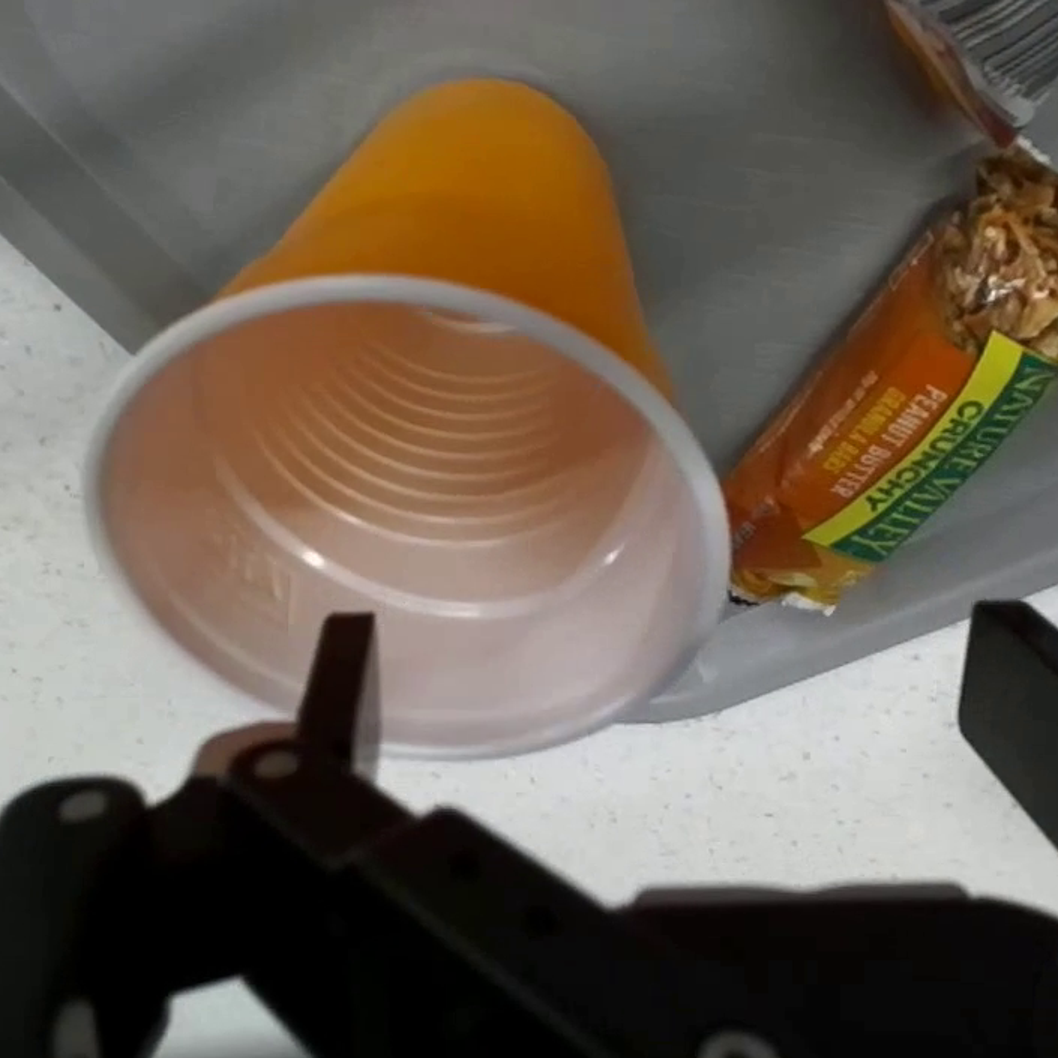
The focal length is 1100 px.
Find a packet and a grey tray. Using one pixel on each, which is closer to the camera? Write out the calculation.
Packet: pixel (1019, 287), depth ≈ 22.1 cm
Grey tray: pixel (138, 129), depth ≈ 24.5 cm
Depths: 22.1 < 24.5
Closer to the camera: packet
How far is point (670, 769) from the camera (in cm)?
37.7
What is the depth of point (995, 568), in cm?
28.6
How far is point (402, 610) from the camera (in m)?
0.20
